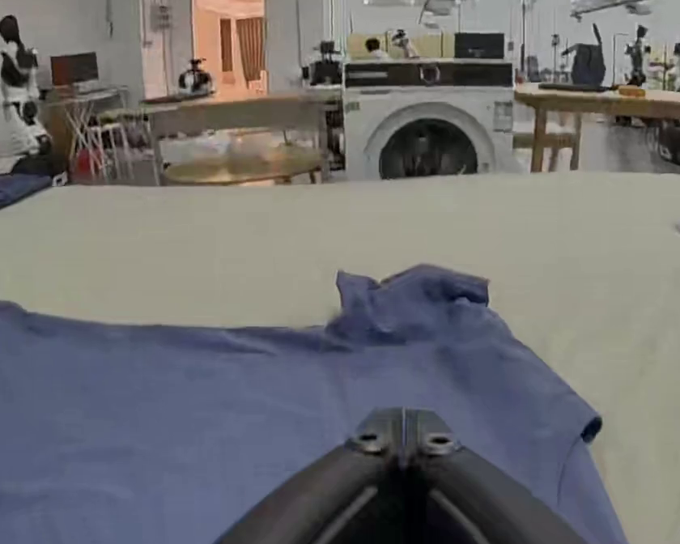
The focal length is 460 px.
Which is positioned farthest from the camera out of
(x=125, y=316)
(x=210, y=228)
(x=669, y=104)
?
(x=669, y=104)

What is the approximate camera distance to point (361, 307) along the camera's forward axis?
0.452 metres

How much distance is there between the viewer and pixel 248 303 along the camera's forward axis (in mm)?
557

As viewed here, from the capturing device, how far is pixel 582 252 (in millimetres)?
611

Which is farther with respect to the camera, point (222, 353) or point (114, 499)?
point (222, 353)

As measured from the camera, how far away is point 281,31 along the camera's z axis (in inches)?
229.73

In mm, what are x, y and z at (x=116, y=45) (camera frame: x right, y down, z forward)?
(-3184, -2963, 5384)

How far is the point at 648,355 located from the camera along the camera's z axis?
1.260ft

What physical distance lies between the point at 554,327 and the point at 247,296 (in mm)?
361

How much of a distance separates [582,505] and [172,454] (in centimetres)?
30.4

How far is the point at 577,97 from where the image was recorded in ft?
4.536

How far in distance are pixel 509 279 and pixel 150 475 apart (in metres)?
0.458

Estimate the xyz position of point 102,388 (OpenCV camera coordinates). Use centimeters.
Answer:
(-23.3, 11.7, 41.1)

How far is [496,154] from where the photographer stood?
150.1cm

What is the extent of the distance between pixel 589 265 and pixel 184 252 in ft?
1.985

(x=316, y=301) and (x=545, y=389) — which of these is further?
(x=316, y=301)

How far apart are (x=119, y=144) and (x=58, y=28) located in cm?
206.4

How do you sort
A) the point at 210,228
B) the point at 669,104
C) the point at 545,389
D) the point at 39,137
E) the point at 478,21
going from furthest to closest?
the point at 478,21 → the point at 39,137 → the point at 669,104 → the point at 210,228 → the point at 545,389

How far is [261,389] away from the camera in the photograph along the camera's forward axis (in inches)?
16.12

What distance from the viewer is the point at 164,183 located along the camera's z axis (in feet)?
6.427

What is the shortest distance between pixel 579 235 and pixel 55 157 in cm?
406.7

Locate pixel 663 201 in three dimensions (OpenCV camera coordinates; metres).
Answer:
(0.672, -0.133, 0.792)

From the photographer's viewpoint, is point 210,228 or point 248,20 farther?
point 248,20
